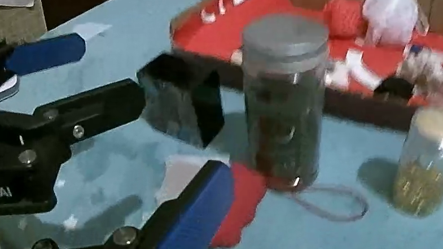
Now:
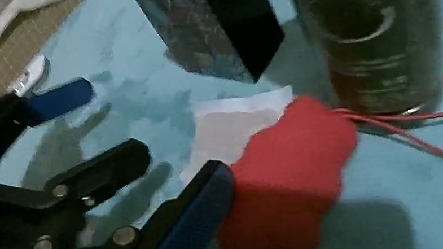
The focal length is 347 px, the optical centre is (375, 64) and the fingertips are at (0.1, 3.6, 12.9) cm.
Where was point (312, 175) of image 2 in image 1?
[238, 207]
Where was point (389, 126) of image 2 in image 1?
[284, 188]
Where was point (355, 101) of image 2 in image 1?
[266, 171]
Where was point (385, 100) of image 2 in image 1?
[283, 173]
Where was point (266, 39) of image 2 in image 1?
[214, 122]
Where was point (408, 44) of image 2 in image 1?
[301, 147]
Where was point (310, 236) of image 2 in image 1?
[235, 238]
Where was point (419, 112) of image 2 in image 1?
[301, 183]
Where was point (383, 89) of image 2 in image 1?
[283, 167]
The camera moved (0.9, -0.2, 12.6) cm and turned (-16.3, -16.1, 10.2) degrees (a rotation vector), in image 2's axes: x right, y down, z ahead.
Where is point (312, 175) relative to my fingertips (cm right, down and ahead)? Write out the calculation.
In image 1: (238, 207)
Lens distortion: too large to triangulate
Depth ≈ 12.3 cm
Right of the camera ≈ -2.3 cm
Down from the camera ≈ 4.2 cm
From the fingertips = (right, down, depth) − fingertips = (-2.3, 4.2, 12.3) − (0.1, 3.6, 12.9) = (-2.4, 0.6, -0.6) cm
Is that point where the fingertips would close? maybe
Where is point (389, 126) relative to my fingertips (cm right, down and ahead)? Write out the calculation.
In image 1: (284, 188)
Lens distortion: too large to triangulate
Depth ≈ 14.6 cm
Right of the camera = (x − centre x) × depth / focal length = (389 − 375) × 14.6 / 347 = 0.6 cm
Down from the camera = (y − centre y) × depth / focal length = (126 − 64) × 14.6 / 347 = 2.6 cm
From the fingertips = (right, down, depth) − fingertips = (0.6, 2.6, 14.6) − (0.1, 3.6, 12.9) = (0.5, -1.0, 1.7) cm
Is that point where the fingertips would close? no
